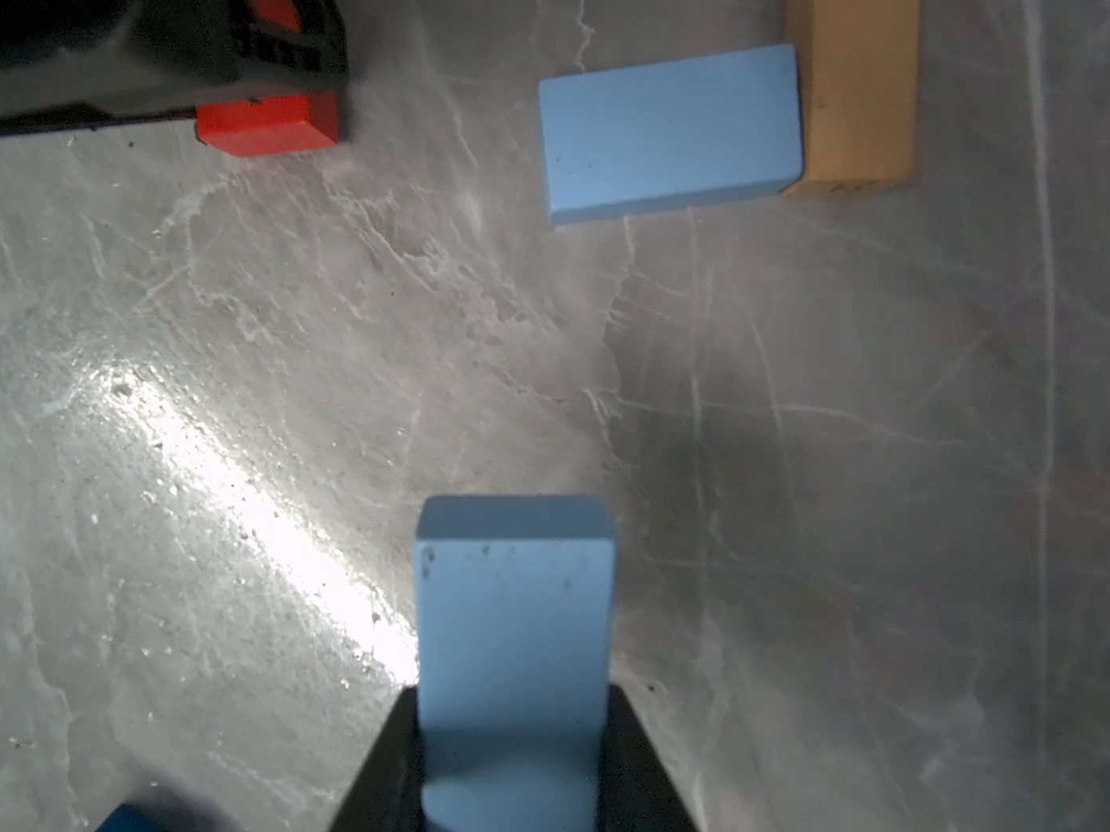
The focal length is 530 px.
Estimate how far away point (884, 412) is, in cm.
14.3
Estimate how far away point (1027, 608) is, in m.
0.15
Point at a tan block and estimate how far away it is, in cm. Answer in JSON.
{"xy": [852, 74], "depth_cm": 12.4}
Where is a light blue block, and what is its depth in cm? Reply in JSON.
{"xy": [515, 608], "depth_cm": 7.6}
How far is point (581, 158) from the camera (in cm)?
12.7
